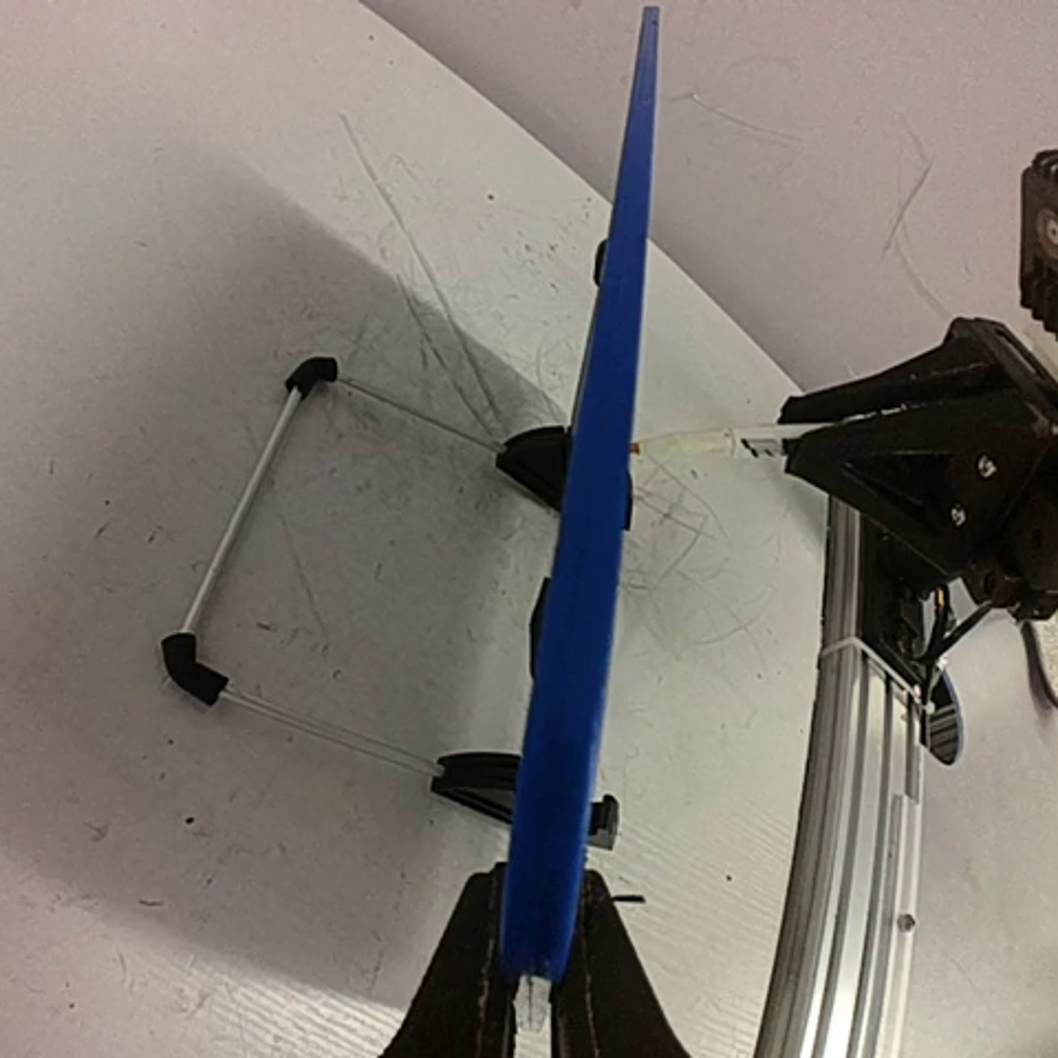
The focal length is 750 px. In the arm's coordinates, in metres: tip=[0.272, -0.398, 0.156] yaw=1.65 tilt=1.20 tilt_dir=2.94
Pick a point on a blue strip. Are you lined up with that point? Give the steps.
Blue strip: pixel (547, 827)
Where the gripper would land, going straight down: (251, 939)
Gap right in the picture ~ -0.025 m, ignoring height (the point only appears right of the landing spot because of the viewpoint)
Gap up in the picture ~ -0.001 m
Picture right, in the arm's axes = (cos(yaw), sin(yaw)) = (cos(1.65), sin(1.65)) = (-0.079, 0.997)
Picture up, in the arm's axes = (-sin(yaw), cos(yaw)) = (-0.997, -0.079)
Move = gap right * picture right + gap up * picture up = -0.025 * (-0.079, 0.997) + (-0.001) * (-0.997, -0.079) = (0.003, -0.025) m
Target = tip + move = (0.272, -0.398) + (0.003, -0.025) = (0.275, -0.423) m
Length of the move = sqrt(0.003**2 + (-0.025)**2) = 0.025 m
Lined up (within 0.02 m)? 0.025 >= 0.02, so no
